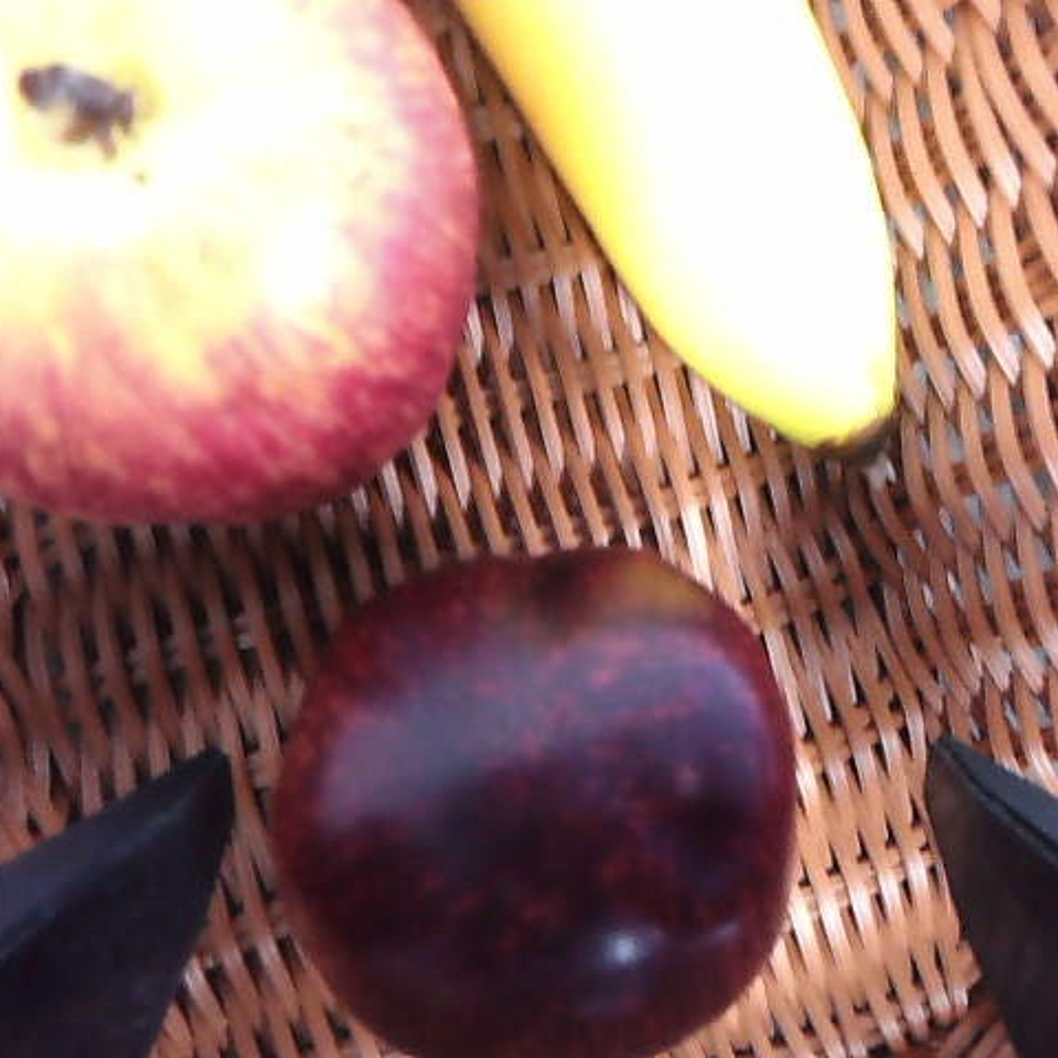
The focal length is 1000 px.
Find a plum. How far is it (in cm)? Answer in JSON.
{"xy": [538, 799], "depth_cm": 9.9}
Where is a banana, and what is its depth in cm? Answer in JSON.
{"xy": [710, 199], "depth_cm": 13.1}
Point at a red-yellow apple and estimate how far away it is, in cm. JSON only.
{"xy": [148, 243], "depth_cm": 9.1}
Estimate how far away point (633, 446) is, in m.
0.16
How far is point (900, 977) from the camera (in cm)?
16.2
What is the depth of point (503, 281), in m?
0.16
